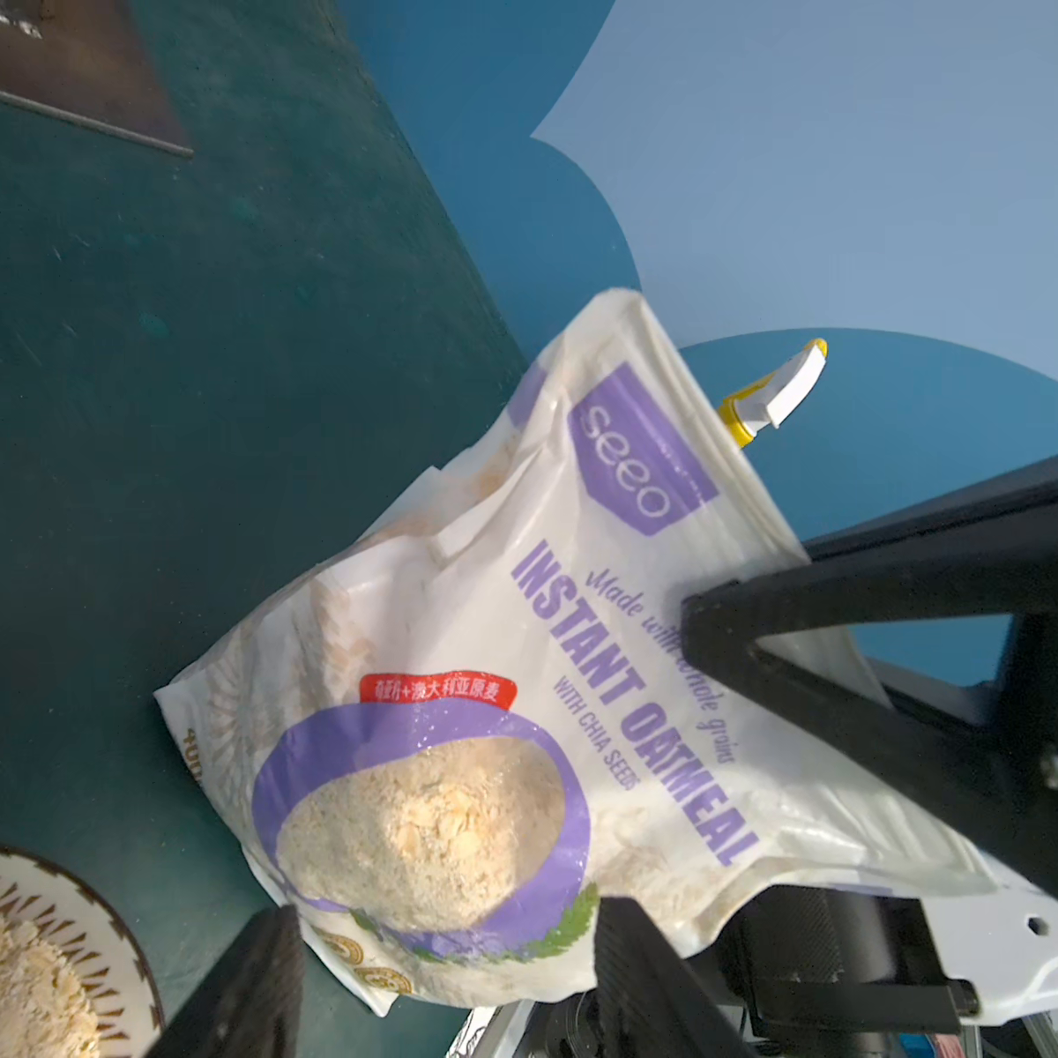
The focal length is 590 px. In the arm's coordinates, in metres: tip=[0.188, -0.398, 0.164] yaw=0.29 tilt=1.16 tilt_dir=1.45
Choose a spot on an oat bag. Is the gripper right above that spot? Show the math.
Oat bag: at (465, 751)
Spot straight below the gripper: (138, 927)
Gap right in the picture ~ 0.023 m
Gap up in the picture ~ 0.031 m
Picture right, in the arm's axes = (cos(yaw), sin(yaw)) = (cos(0.29), sin(0.29)) = (0.958, 0.286)
Picture up, in the arm's axes = (-sin(yaw), cos(yaw)) = (-0.286, 0.958)
Move = gap right * picture right + gap up * picture up = 0.023 * (0.958, 0.286) + 0.031 * (-0.286, 0.958) = (0.013, 0.036) m
New position = tip + move = (0.188, -0.398) + (0.013, 0.036) = (0.201, -0.362) m
Length of the move = sqrt(0.013**2 + 0.036**2) = 0.038 m
Lined up (within 0.02 m)? 0.038 >= 0.02, so no
